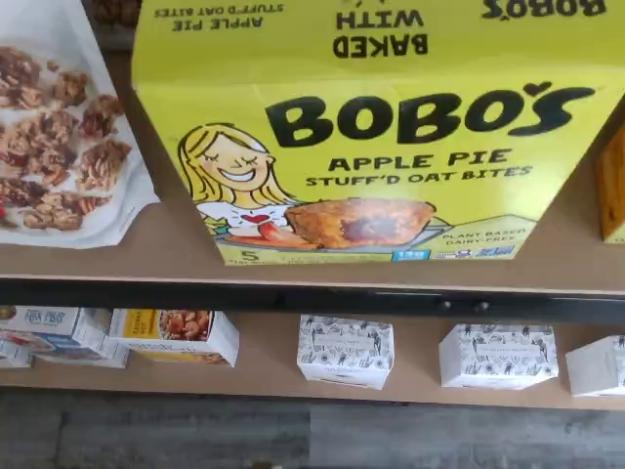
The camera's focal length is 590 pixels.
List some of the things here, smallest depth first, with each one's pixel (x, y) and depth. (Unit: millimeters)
yellow-green oat bites box: [323, 131], 200 mm
white snack bag: [74, 174], 273 mm
white patterned box: [509, 357], 752 mm
yellow and white box: [208, 337], 764 mm
white patterned box: [331, 350], 768 mm
white patterned box: [598, 367], 801 mm
yellow and white box: [12, 356], 910 mm

